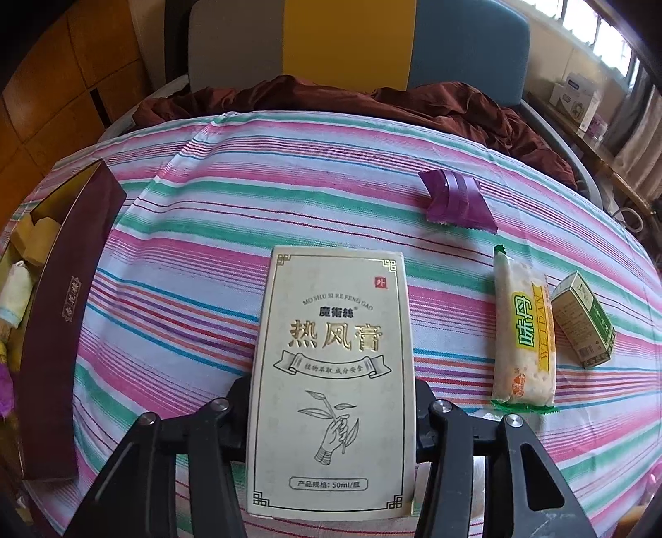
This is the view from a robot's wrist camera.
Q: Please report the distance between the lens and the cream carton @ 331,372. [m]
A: It's about 0.076m away.
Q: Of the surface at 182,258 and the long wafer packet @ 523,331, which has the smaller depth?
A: Going with the long wafer packet @ 523,331.
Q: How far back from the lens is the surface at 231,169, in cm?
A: I'd estimate 19.3cm.
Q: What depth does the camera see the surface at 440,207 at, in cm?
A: About 15.1cm.
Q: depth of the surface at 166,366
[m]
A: 0.116m from the camera.
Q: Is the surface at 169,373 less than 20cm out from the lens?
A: yes
